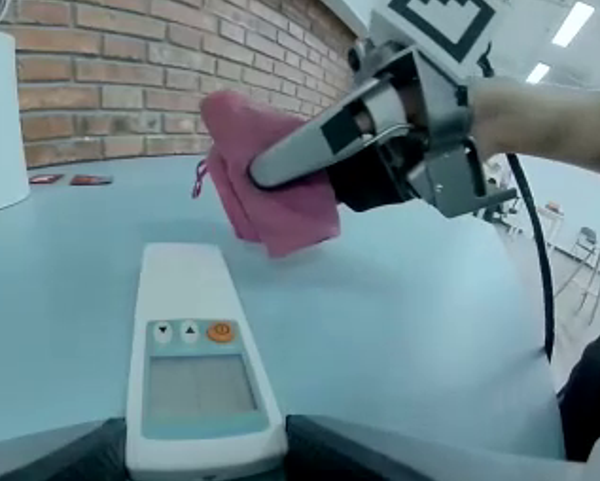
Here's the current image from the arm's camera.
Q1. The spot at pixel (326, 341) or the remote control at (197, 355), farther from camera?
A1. the spot at pixel (326, 341)

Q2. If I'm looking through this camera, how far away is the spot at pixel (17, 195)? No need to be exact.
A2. 246 millimeters

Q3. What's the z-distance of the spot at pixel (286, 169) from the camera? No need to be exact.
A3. 192 millimeters

